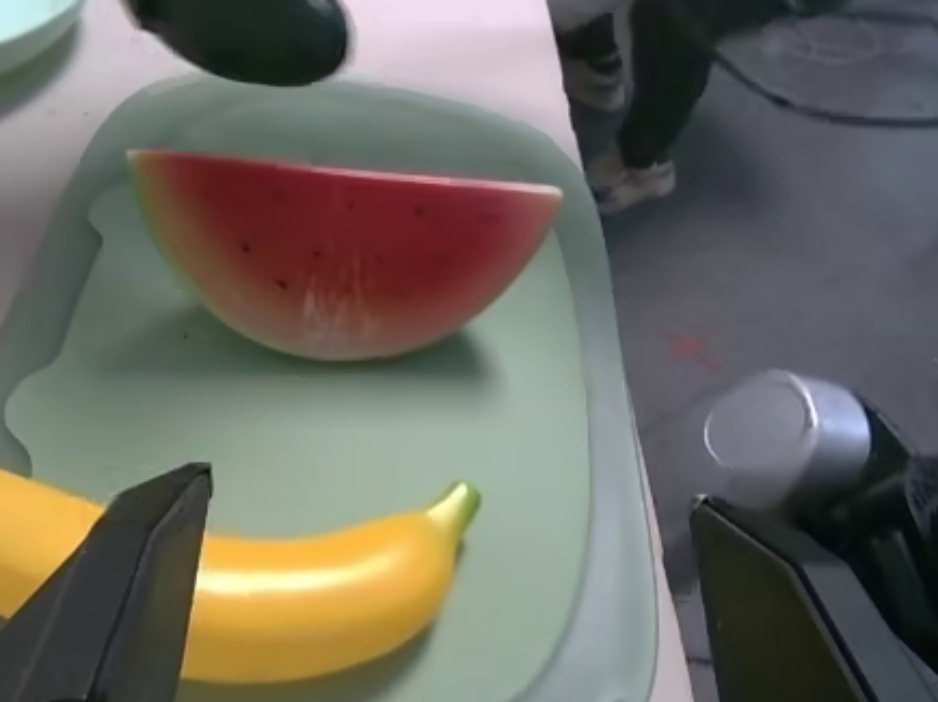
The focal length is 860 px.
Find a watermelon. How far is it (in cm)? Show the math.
Location: (325, 262)
Opposite edges: (161, 247), (514, 280)
Size in pixels = sqrt((514 - 161)^2 + (280 - 247)^2) = 355 px
Physical size ≈ 11.0 cm
Depth = focal length * physical size / size in pixels = 860 * 11.0 / 355 = 26.6 cm
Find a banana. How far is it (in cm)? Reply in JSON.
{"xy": [290, 608], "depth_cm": 20.4}
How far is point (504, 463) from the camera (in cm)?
27.8
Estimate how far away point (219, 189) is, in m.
0.24
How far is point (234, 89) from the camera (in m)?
0.40
